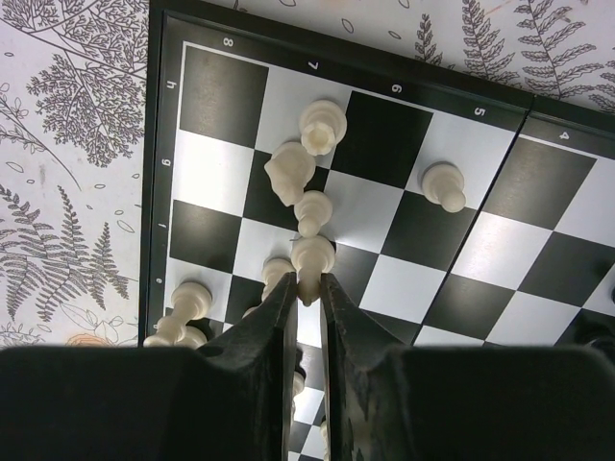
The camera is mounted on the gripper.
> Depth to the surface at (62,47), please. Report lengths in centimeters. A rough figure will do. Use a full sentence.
Looking through the camera, the surface at (62,47) is about 16cm away.
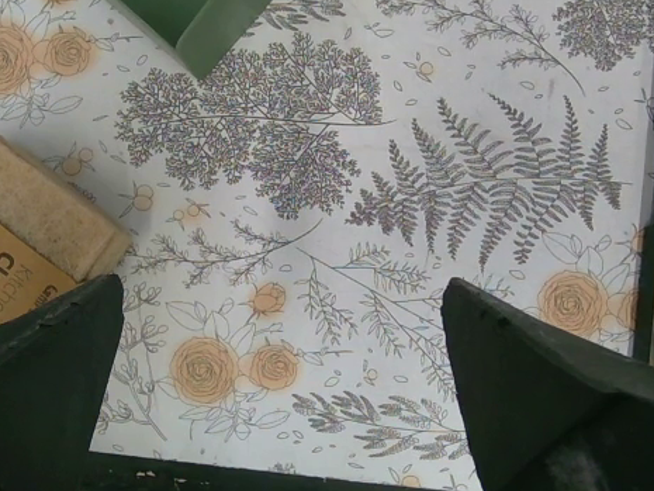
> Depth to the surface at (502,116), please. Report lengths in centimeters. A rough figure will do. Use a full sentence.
Looking through the camera, the surface at (502,116) is about 32cm away.
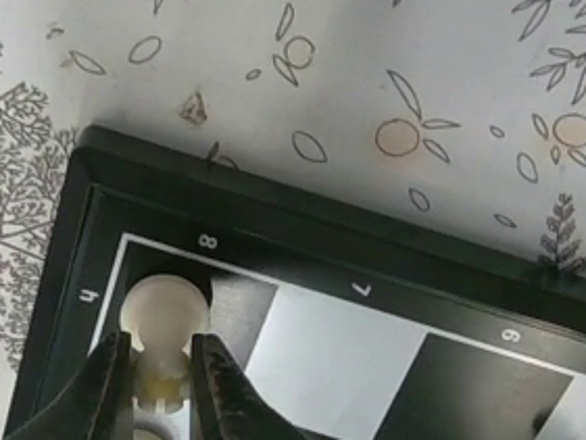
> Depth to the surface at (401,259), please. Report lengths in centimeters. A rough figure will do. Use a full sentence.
Looking through the camera, the surface at (401,259) is about 16cm away.
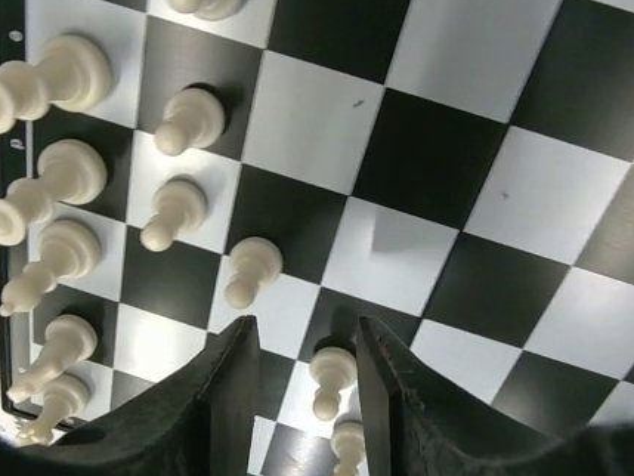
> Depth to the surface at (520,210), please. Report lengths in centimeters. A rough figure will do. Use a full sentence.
Looking through the camera, the surface at (520,210) is about 16cm away.
